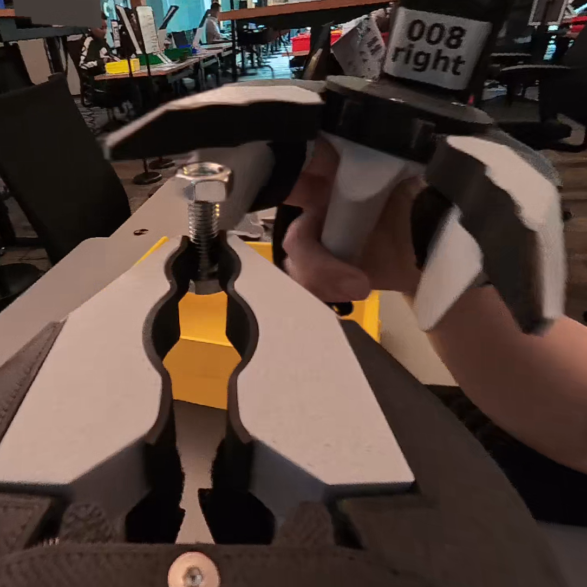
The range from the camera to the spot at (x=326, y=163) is 21 cm.
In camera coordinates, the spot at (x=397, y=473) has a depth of 7 cm.
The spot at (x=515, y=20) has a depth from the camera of 379 cm.
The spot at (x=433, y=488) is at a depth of 7 cm.
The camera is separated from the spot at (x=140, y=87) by 415 cm.
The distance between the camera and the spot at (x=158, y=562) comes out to 5 cm.
